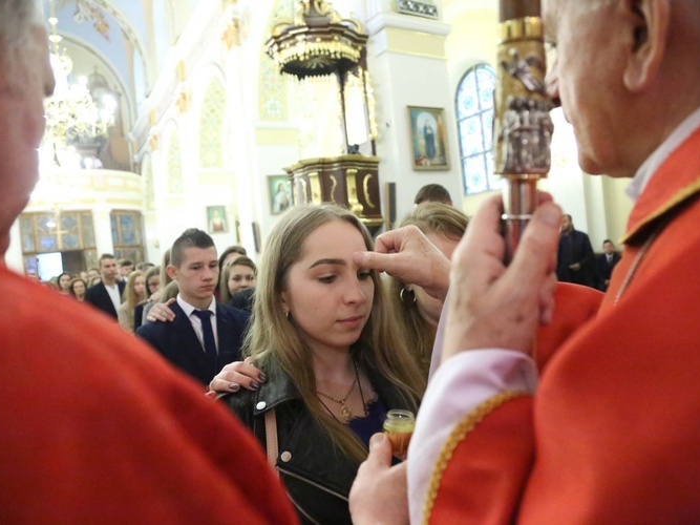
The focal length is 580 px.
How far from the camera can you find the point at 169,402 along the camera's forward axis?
24.4 inches

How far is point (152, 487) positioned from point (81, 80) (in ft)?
46.4

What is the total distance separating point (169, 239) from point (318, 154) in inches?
242

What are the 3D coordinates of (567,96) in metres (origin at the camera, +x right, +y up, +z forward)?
(0.31, 0.24, 0.82)

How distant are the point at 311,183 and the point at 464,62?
7221 millimetres

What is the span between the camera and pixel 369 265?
1.75m

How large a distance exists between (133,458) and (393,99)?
6903 millimetres

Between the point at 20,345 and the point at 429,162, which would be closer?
the point at 20,345

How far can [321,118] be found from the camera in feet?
45.1

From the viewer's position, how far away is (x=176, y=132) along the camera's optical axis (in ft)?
50.5

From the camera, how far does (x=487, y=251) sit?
2.44 feet

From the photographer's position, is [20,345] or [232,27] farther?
[232,27]

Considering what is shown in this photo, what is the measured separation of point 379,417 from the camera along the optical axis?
185 centimetres

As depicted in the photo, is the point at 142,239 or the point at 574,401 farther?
the point at 142,239

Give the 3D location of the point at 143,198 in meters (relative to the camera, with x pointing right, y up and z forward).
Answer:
(-8.42, 2.59, 23.59)

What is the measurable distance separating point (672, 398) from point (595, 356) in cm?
8

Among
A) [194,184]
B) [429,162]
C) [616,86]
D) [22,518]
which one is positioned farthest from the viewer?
[194,184]

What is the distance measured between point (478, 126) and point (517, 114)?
12.7 meters

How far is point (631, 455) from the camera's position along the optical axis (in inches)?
23.3

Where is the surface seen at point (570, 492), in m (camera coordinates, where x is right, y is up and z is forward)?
(0.23, -0.25, 0.61)

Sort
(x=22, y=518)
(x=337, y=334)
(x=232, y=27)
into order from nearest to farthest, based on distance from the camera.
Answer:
(x=22, y=518), (x=337, y=334), (x=232, y=27)

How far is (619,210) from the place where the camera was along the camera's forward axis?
30.1ft

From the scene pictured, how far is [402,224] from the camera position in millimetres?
2665
